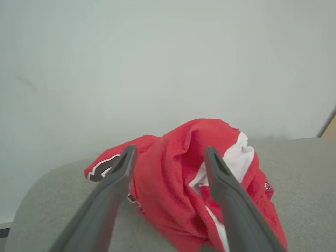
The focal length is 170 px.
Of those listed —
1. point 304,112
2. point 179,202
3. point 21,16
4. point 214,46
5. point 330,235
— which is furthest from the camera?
point 304,112

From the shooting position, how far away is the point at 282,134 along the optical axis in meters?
0.75

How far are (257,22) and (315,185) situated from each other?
0.41 m

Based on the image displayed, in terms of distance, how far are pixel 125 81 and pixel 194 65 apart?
175mm

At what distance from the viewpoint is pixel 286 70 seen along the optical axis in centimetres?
57.0

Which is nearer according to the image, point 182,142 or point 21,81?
point 182,142

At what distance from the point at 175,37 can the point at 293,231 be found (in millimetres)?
407

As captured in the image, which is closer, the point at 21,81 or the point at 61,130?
the point at 21,81

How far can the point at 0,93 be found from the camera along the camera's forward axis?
0.31 meters

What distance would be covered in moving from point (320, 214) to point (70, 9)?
0.52 metres

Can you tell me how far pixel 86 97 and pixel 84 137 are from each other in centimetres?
9.8

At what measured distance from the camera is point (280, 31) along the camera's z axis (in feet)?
1.59

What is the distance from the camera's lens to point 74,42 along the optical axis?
32.3cm

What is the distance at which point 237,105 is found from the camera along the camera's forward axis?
21.82 inches

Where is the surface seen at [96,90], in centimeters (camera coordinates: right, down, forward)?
(-15.4, -7.7, 37.3)

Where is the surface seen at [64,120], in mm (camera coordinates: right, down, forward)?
(-227, -12, 375)

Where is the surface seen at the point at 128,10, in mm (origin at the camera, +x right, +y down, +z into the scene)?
(-76, -218, 332)

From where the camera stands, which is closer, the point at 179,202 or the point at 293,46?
the point at 179,202

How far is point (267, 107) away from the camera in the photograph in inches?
24.31

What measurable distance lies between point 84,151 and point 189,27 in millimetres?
382

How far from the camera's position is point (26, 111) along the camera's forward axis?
339 mm

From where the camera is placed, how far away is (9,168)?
0.37 metres

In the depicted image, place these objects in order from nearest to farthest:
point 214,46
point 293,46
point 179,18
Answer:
1. point 179,18
2. point 214,46
3. point 293,46
